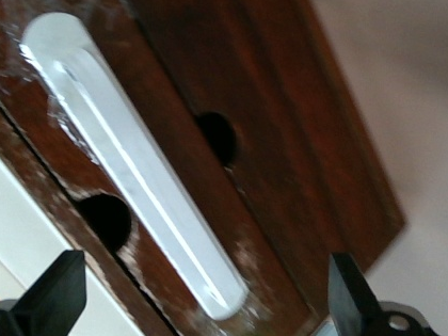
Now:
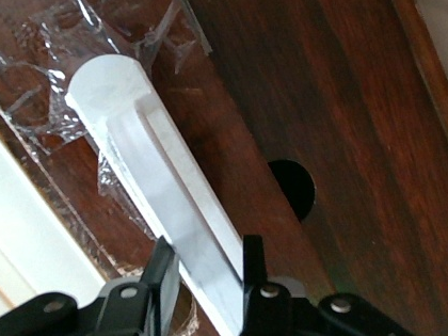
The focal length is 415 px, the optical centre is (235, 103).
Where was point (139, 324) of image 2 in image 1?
on the gripper
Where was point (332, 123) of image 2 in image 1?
[248, 80]
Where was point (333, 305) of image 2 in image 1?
on the gripper
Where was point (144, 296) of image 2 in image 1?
on the gripper
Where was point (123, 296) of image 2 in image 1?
on the gripper
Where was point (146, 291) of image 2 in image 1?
on the gripper
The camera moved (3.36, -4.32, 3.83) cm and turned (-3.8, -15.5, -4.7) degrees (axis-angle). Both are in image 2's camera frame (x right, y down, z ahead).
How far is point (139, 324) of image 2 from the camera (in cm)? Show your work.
Same point in image 1: it moves with the camera, so can't triangulate
Depth ≈ 9.8 cm
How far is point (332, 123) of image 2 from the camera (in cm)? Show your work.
Same point in image 1: (248, 80)
Lens distortion: small
With the camera's turn undone = (248, 80) rotated by (3.8, 15.5, 4.7) degrees = (368, 56)
Disparity in y = 56 - 123 = -67 px
Pixels from centre = 56 - 103 = -47 px
Depth = (focal length · move down - pixels from centre · move ahead) / disparity = (415 · (-4.32) - (-47) · 3.83) / (-67) = (-1792.8 - (-180.01)) / (-67) = -1612.79 / (-67) = 24.1 cm
